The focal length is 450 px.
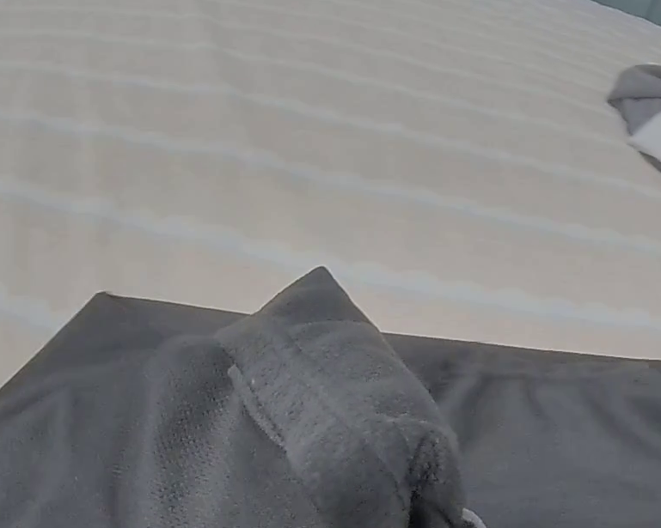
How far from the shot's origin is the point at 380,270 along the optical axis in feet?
0.82

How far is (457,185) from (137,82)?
0.29 metres

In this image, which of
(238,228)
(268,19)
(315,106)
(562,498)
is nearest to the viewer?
(562,498)

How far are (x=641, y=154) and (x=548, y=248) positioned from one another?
231 millimetres

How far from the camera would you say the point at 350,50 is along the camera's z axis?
0.45 meters

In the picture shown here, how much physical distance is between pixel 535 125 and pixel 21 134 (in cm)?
44.2

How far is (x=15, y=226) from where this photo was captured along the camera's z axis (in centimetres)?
25.2

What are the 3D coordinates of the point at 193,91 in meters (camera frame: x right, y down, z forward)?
(-0.117, -0.144, 0.364)

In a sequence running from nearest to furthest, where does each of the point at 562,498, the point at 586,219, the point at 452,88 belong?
the point at 562,498 < the point at 586,219 < the point at 452,88

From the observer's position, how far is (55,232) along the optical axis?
251 millimetres

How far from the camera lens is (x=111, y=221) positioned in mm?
259

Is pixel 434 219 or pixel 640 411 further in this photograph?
pixel 434 219

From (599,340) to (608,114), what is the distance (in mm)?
349

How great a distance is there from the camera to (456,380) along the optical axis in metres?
0.19

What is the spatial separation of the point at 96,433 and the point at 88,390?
2.0 cm

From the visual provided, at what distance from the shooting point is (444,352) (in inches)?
8.14

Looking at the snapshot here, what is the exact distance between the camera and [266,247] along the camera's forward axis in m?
0.25

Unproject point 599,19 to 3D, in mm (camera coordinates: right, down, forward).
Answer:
(579, -565, 812)

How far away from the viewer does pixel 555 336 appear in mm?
226

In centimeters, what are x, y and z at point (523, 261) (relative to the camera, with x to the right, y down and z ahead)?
(12.1, -0.2, 26.4)

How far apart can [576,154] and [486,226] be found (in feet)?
0.53

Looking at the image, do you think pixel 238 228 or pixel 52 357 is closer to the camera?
pixel 52 357

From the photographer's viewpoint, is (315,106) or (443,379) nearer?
(443,379)
